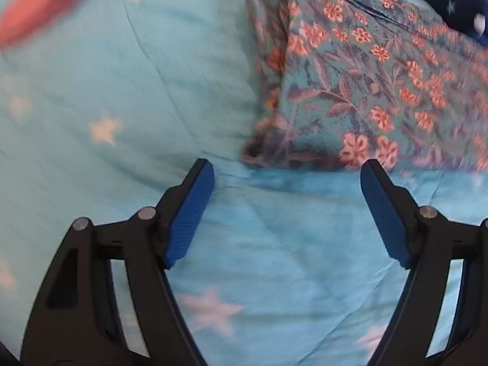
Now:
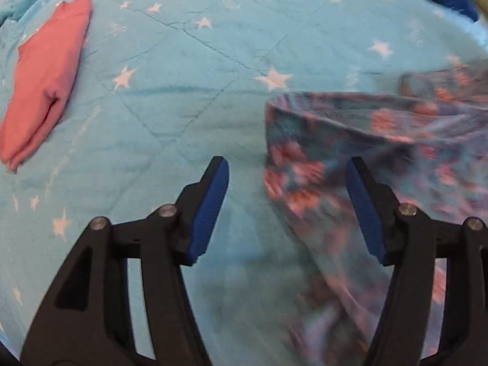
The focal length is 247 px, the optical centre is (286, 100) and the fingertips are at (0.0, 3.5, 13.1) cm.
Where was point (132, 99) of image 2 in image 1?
[135, 14]
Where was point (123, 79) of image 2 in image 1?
out of view
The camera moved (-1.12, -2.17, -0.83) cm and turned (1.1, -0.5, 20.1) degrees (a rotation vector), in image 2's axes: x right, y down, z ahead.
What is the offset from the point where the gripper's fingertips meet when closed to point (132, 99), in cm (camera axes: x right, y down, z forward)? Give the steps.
Same point in image 1: (135, 14)
Lens distortion: too large to triangulate
Depth: about 17.3 cm
Right of the camera: about -12.6 cm
Down from the camera: about -0.1 cm
Offset = (right, down, depth) - fingertips = (-12.6, -0.1, 17.3) - (0.0, 3.5, 13.1) = (-12.6, -3.6, 4.2) cm
Would closing now pinch that exact spot? no
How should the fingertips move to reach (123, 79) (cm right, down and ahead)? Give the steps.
Same point in image 1: out of view, so can't triangulate
Depth: about 18.7 cm
Right of the camera: about -14.6 cm
Down from the camera: about -1.9 cm
Offset = (right, down, depth) - fingertips = (-14.6, -1.9, 18.7) - (0.0, 3.5, 13.1) = (-14.6, -5.4, 5.6) cm
Would closing now pinch that exact spot? no
